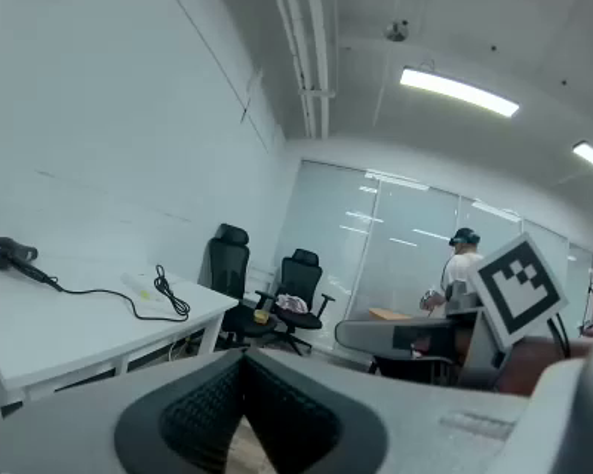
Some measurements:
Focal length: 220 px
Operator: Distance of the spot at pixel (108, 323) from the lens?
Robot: 38 cm
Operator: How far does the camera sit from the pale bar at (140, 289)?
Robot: 64 cm
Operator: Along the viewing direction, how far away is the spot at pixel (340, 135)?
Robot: 316 cm
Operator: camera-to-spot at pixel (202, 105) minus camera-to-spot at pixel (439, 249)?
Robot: -160 cm
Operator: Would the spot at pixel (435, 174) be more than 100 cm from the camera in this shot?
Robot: Yes
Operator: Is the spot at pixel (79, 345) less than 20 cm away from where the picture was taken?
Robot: No
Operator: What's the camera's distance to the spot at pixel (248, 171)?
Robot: 219 cm
